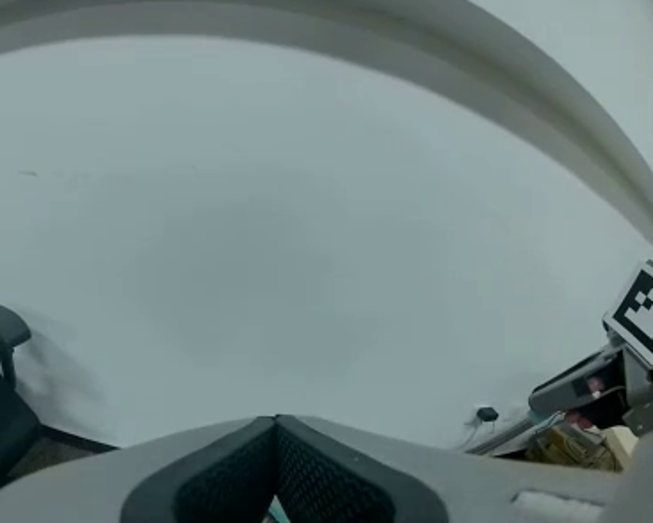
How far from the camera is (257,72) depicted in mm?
504

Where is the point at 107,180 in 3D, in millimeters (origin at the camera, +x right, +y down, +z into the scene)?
(-486, -196, 479)

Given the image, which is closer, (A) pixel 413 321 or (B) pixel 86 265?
(B) pixel 86 265

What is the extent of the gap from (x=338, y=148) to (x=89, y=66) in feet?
2.026

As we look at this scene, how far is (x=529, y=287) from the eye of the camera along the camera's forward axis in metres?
0.822

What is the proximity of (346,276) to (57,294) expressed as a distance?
775mm

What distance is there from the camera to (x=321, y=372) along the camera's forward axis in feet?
2.376

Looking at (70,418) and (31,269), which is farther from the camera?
(70,418)

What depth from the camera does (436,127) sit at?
620 millimetres

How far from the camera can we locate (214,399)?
67.8 cm

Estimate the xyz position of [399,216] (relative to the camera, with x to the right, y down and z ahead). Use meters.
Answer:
(0.177, -0.110, 0.655)

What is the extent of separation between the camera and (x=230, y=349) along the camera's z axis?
647 millimetres

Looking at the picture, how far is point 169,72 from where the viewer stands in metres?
0.458

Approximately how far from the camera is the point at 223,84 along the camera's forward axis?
19.43 inches

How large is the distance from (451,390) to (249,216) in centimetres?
86.7

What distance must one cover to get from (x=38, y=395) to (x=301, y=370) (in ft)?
3.108

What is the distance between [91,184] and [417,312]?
89.1 cm

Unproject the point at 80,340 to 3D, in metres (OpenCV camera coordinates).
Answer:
(-0.680, 0.219, 0.545)

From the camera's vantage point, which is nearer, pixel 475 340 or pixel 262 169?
pixel 262 169

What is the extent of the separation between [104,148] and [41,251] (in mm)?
331

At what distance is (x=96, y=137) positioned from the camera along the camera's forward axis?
44.8 cm
